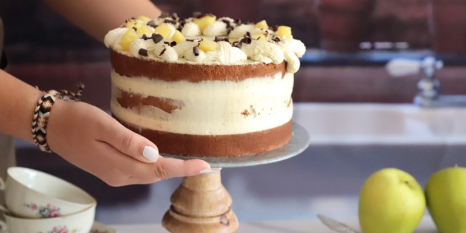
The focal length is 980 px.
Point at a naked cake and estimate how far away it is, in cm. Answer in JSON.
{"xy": [204, 82], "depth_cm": 100.0}
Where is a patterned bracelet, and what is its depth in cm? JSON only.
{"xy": [46, 113], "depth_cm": 95.9}
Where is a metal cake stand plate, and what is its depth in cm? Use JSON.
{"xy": [261, 158], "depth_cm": 102.7}
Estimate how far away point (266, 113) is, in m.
1.039
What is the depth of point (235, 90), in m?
1.008
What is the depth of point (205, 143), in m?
1.020
